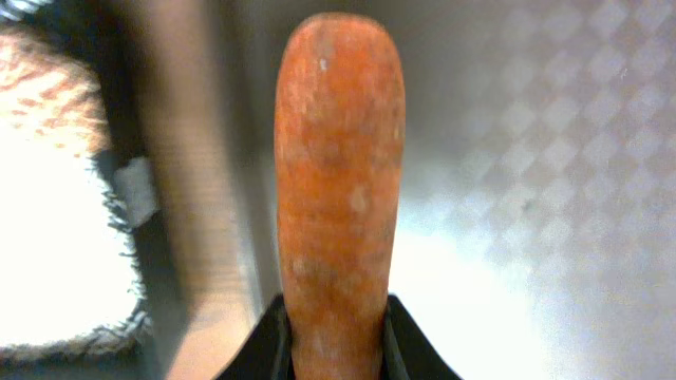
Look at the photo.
Order the spot at pixel x=204, y=31 and the spot at pixel x=316, y=309 by distance to the camera: which is closest?
1: the spot at pixel x=204, y=31 2: the spot at pixel x=316, y=309
Answer:
2
From where this photo was taken, how far away is the spot at pixel x=64, y=151?
1: 84 millimeters 2: 51 millimeters 3: 138 millimeters 4: 228 millimeters
Answer:
3
is the camera less than 400 millimeters away from the spot at pixel x=31, y=194
1: Yes 2: No
Answer:
1
Give me the range from the camera to the spot at pixel x=142, y=222.
1: 144 millimeters 2: 268 millimeters
Answer:
1
Tell me the distance from the camera to the spot at pixel x=649, y=131.
1: 216 millimeters 2: 145 millimeters 3: 324 millimeters
Answer:
2
depth of the spot at pixel x=208, y=177
1: 855 millimeters 2: 482 millimeters 3: 153 millimeters 4: 272 millimeters
Answer:
3
